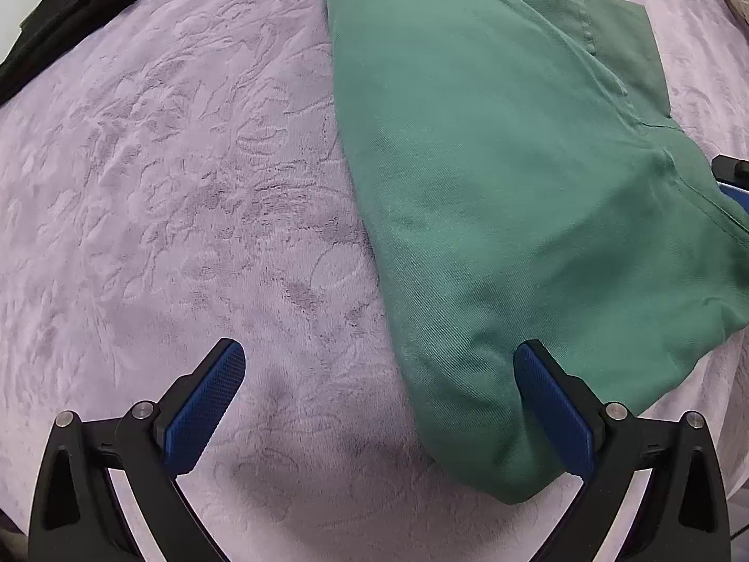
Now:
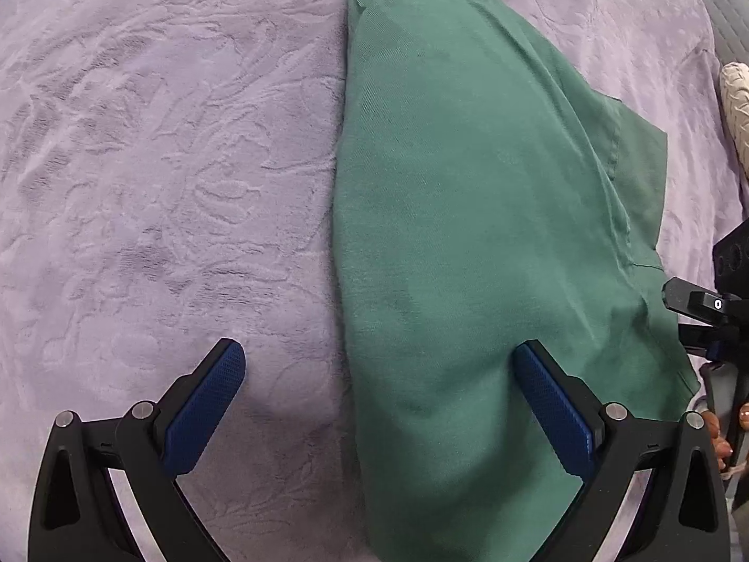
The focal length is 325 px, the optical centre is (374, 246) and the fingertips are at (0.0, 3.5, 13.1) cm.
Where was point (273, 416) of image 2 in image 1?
[315, 299]
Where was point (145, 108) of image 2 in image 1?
[191, 103]
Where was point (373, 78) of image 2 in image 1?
[340, 27]
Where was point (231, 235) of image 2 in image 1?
[268, 162]
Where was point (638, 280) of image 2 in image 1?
[654, 137]
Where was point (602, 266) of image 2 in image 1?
[603, 122]
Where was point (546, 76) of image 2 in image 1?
out of view
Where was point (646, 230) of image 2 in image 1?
[653, 98]
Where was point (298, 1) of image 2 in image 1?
[287, 4]
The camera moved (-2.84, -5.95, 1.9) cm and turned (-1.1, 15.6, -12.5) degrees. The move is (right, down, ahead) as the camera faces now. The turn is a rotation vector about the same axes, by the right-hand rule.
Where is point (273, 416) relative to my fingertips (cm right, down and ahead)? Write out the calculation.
Match in image 1: (315, 299)
Lens distortion: too large to triangulate
Depth ~ 11.7 cm
Right of the camera ~ -4.2 cm
Down from the camera ~ 7.0 cm
From the fingertips = (right, down, depth) - fingertips = (-4.2, 7.0, 11.7) - (0.0, 3.5, 13.1) = (-4.2, 3.5, -1.4) cm
Would closing now pinch that exact spot? no
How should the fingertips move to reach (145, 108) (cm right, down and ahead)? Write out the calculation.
Match in image 1: (191, 103)
Lens distortion: too large to triangulate
Depth ~ 11.8 cm
Right of the camera ~ -11.1 cm
Down from the camera ~ -6.7 cm
From the fingertips = (right, down, depth) - fingertips = (-11.1, -6.7, 11.8) - (0.0, 3.5, 13.1) = (-11.1, -10.2, -1.3) cm
Would closing now pinch that exact spot? no
